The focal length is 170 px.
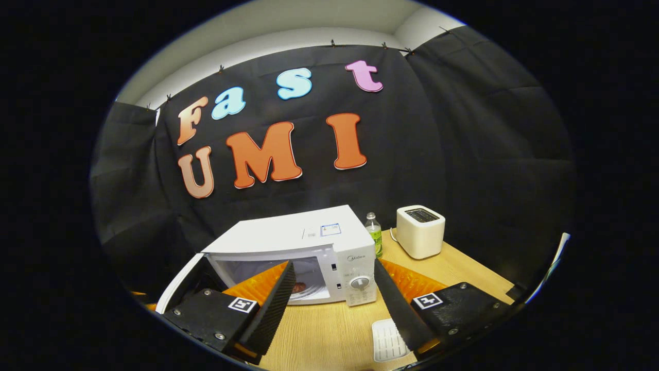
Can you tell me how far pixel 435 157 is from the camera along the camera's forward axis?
83.3cm

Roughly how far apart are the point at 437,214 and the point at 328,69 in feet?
3.200

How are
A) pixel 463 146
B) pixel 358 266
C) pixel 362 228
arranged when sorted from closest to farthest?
pixel 358 266, pixel 362 228, pixel 463 146

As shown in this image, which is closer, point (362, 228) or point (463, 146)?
point (362, 228)

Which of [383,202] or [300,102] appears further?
[383,202]

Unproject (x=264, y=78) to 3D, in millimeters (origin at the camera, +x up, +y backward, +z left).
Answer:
(705, -658, 375)

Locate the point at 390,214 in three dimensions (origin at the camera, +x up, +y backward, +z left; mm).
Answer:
(-157, -860, -326)

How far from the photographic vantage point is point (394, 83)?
2.467 ft

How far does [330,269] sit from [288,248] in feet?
0.329

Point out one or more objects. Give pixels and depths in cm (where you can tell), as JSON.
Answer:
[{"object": "microwave", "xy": [309, 232], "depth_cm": 38.3}, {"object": "food", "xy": [300, 287], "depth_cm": 37.4}, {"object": "white toaster", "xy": [421, 231], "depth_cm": 45.1}, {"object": "bottle", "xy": [374, 234]}, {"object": "door", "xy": [177, 283]}]

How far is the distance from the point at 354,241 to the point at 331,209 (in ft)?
0.955

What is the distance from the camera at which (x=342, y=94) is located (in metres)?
0.733

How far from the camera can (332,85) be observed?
2.326 feet

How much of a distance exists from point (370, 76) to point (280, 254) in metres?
1.065

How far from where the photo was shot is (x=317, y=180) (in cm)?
78.9

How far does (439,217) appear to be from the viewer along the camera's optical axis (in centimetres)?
47.0

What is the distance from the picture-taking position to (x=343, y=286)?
285mm

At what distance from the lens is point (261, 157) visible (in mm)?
726
